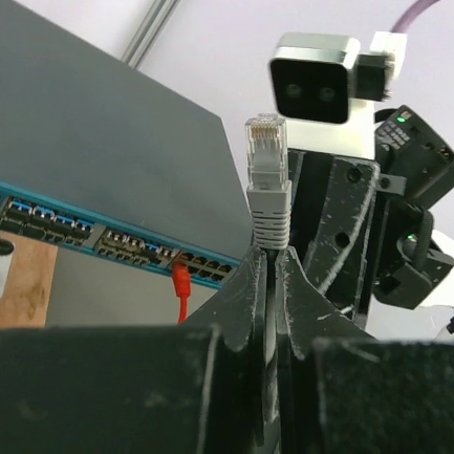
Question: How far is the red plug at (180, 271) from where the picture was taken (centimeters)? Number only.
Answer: 35.3

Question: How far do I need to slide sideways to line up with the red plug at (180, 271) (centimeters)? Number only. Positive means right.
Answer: -7.7

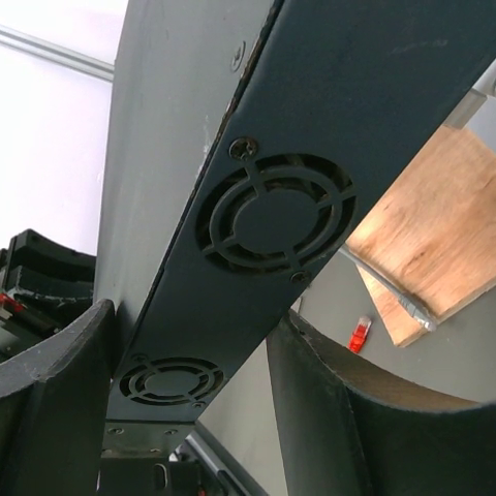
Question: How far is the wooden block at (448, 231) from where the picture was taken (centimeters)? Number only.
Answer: 35.9

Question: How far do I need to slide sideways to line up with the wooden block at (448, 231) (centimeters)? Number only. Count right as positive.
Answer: 22.3

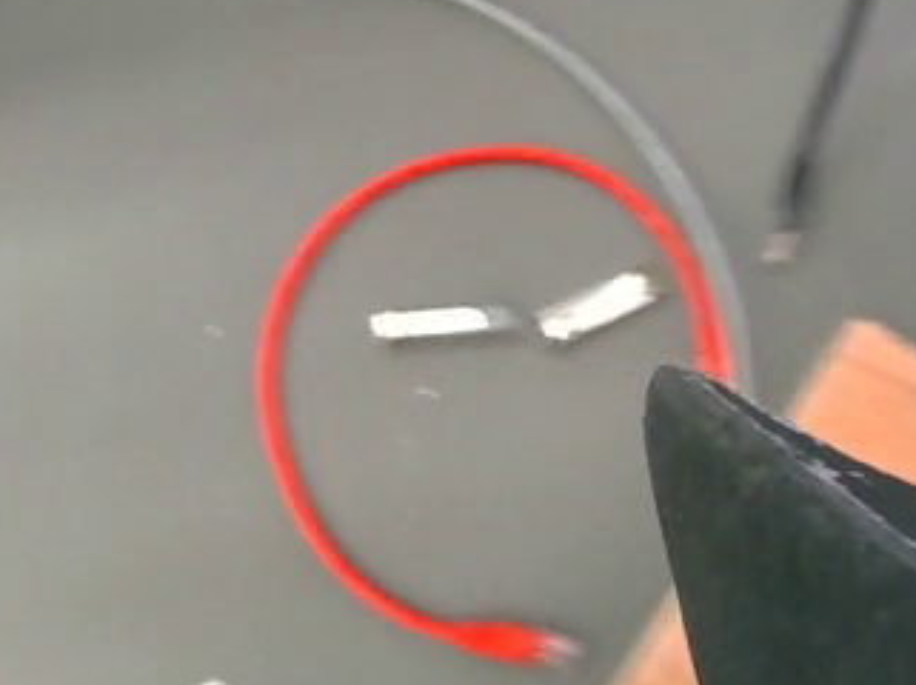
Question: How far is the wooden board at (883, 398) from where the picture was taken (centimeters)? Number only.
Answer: 44.3

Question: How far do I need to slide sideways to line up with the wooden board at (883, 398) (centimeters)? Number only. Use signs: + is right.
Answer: 22.1

